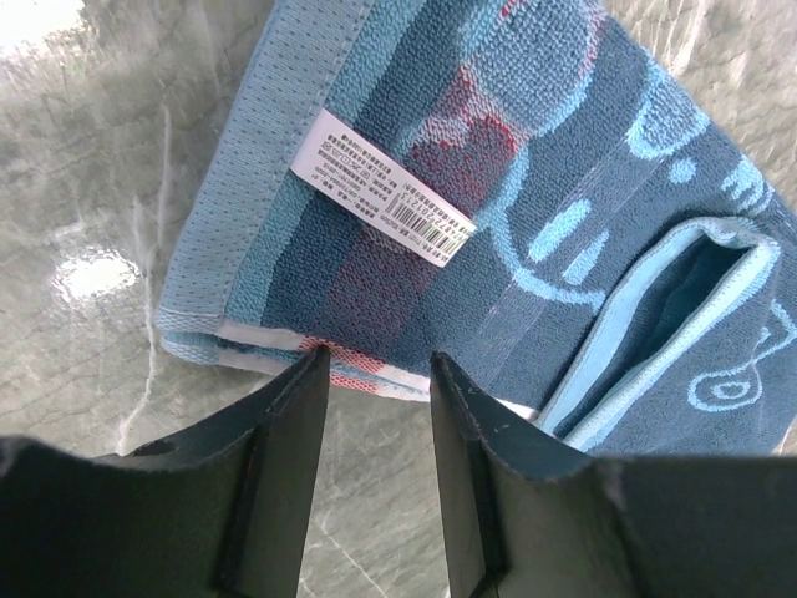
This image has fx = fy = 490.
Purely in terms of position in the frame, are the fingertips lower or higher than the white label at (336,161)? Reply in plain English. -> In the frame, the fingertips appear lower than the white label at (336,161).
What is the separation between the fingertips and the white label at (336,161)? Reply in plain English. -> Roughly 6.1 centimeters.
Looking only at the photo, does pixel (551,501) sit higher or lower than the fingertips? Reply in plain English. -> Pixel (551,501) is lower in the photo.
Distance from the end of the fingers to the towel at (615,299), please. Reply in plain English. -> I estimate 9.4 centimeters.
